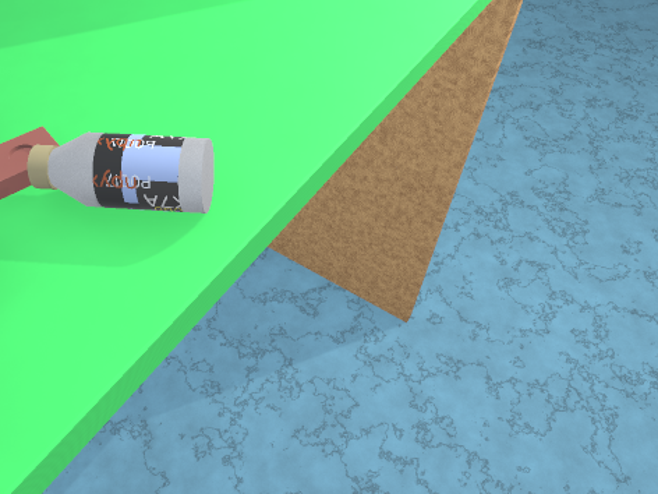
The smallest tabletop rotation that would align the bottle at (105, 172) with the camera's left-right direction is 1 degree.
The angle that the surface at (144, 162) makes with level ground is 31 degrees.
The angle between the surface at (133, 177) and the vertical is 35 degrees.
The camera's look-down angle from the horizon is 50 degrees.
